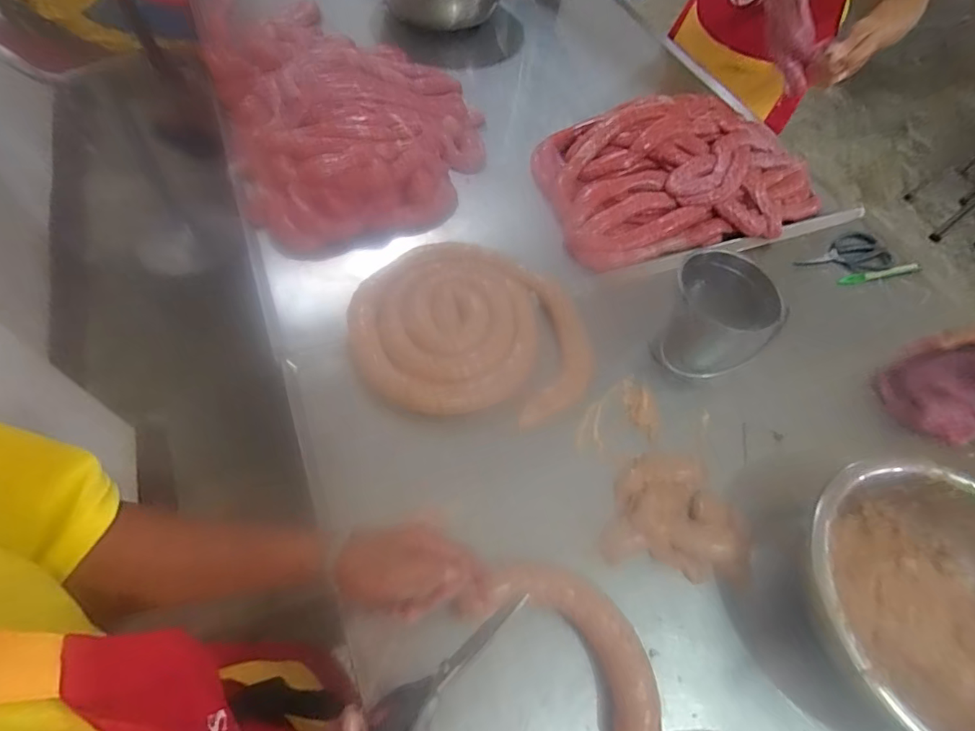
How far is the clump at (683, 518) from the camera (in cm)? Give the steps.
Opposite edges: (601, 544), (746, 545)
True span parallel to the image plane ≈ 17.3 cm
Apparent span = √((746 − 601)² + (545 − 544)²) = 145 px
Focal length ≈ 480 px
Distance from the camera = focal length × true span ÷ apparent span = 480 × 17.3 ÷ 145 = 57.3 cm
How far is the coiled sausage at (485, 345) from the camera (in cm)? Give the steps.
Opposite edges: (347, 338), (589, 338)
True span parallel to the image plane ≈ 33.7 cm
Apparent span = 589 − 347 = 242 px
Distance from the camera = focal length × true span ÷ apparent span = 480 × 33.7 ÷ 242 = 66.8 cm
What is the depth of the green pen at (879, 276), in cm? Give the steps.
Opposite edges: (837, 282), (920, 268)
True span parallel to the image plane ≈ 14.6 cm
Apparent span = √((920 − 837)² + (282 − 268)²) = 84 px
Distance from the camera = focal length × true span ÷ apparent span = 480 × 14.6 ÷ 84 = 83.4 cm
